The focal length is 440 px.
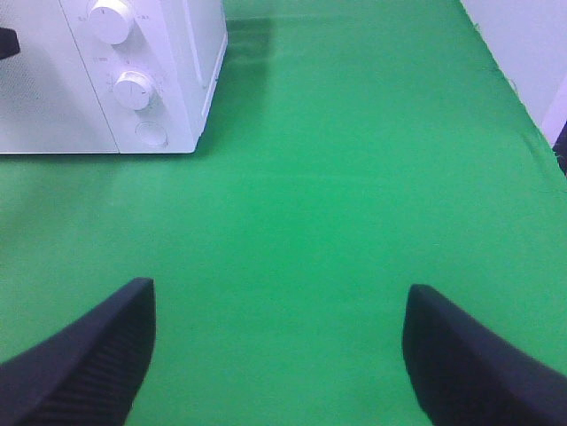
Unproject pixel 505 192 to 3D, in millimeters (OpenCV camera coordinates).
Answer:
(241, -4, 485)

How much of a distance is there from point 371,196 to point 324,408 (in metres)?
0.23

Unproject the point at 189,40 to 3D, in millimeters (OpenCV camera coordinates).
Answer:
(-107, -176, 503)

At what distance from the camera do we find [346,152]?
0.54 meters

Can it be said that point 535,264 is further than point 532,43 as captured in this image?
No

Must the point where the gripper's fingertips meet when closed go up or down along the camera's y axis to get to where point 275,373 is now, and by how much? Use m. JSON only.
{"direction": "down", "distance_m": 0.111}

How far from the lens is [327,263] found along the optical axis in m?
0.43

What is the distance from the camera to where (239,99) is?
634 mm

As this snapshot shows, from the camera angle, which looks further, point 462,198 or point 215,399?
point 462,198

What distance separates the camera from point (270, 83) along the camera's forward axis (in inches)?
25.98

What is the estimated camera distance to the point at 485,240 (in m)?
0.44

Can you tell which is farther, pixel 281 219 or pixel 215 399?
pixel 281 219

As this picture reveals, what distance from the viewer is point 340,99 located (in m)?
0.62

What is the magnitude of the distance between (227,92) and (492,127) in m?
0.36

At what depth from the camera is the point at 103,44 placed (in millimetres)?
441

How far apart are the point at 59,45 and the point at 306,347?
0.37 m

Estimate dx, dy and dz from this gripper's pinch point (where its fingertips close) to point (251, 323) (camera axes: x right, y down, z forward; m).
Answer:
(-0.029, 0.081, 0.270)

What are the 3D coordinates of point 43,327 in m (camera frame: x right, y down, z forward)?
(-0.213, 0.116, 0.398)

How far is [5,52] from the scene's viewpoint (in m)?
0.41

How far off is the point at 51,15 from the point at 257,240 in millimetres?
291

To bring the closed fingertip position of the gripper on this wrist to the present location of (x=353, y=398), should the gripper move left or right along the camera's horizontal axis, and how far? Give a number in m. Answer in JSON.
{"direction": "right", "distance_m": 0.053}

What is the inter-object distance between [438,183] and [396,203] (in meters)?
0.06

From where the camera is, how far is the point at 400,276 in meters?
0.42

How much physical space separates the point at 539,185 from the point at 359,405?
319 mm

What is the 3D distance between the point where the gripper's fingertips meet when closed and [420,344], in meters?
0.04

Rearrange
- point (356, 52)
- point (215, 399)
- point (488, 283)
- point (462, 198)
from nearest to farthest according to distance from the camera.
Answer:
point (215, 399)
point (488, 283)
point (462, 198)
point (356, 52)

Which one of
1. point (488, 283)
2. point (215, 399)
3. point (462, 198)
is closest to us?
point (215, 399)
